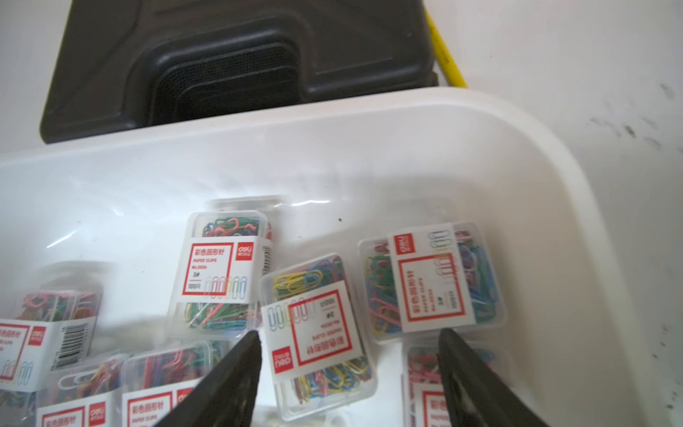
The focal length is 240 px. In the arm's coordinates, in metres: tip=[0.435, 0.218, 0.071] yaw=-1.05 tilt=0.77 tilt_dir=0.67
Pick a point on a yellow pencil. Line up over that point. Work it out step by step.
Yellow pencil: at (444, 59)
Spot straight below the gripper: (355, 334)
Gap right in the picture ~ 0.066 m
Gap up in the picture ~ 0.175 m
Picture right, in the arm's axes = (cos(yaw), sin(yaw)) = (cos(-1.05), sin(-1.05)) = (0.498, -0.867)
Picture up, in the arm's axes = (-sin(yaw), cos(yaw)) = (0.867, 0.498)
Move = gap right * picture right + gap up * picture up = 0.066 * (0.498, -0.867) + 0.175 * (0.867, 0.498) = (0.185, 0.030) m
New position = tip + move = (0.435, 0.218) + (0.185, 0.030) = (0.620, 0.248) m
Length of the move = sqrt(0.185**2 + 0.030**2) = 0.187 m
Lined up before moving (within 0.02 m)? 0.187 >= 0.02, so no
